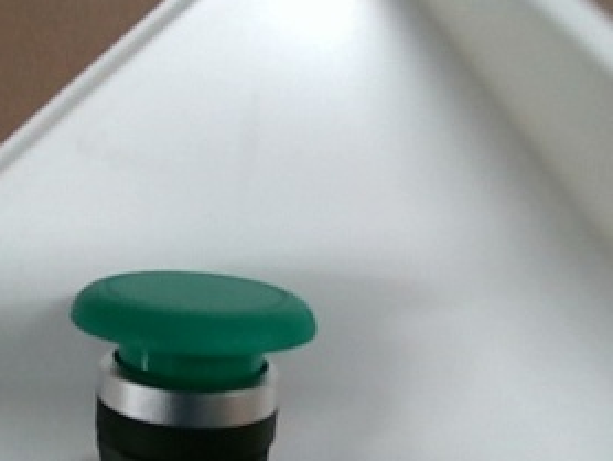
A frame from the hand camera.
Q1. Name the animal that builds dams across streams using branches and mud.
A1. The beaver builds dams across streams using branches and mud.

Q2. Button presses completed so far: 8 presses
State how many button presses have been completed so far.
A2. 8 presses have been completed so far.

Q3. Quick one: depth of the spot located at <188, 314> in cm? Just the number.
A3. 13.8

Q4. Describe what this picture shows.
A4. A green mushroom-shaped push button with a silver ring and a black base stands in front of a smooth white surface, with a brown area in the upper left corner.

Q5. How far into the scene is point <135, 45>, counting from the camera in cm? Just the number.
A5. 22.9

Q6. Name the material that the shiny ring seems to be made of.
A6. Silvery metal

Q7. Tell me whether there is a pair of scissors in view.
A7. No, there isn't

